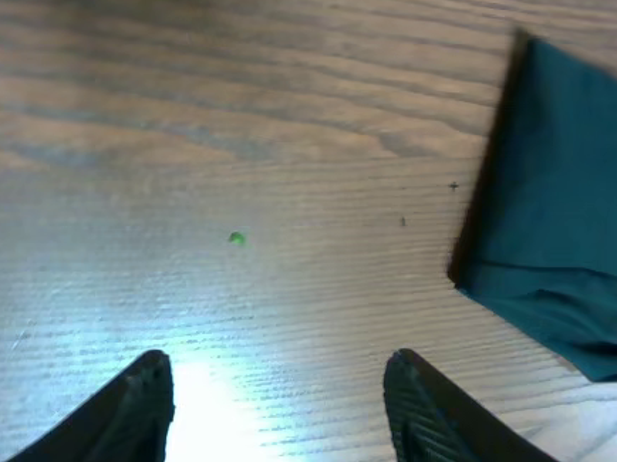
### Would you say the dark cloth located at x=597, y=259 is left or right of the gripper?
a) right
b) left
a

